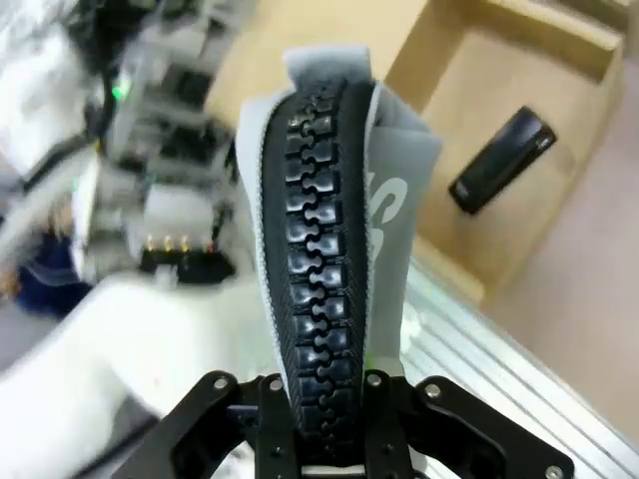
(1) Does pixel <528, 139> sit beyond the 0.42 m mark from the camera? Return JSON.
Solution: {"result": false}
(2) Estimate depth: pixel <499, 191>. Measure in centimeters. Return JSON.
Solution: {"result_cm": 31.0}
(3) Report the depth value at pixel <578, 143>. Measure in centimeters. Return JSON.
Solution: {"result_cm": 26.8}
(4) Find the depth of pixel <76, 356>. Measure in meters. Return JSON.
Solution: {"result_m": 0.279}
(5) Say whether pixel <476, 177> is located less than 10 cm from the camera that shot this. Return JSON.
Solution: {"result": false}
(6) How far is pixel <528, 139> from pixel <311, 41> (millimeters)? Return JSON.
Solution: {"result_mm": 239}
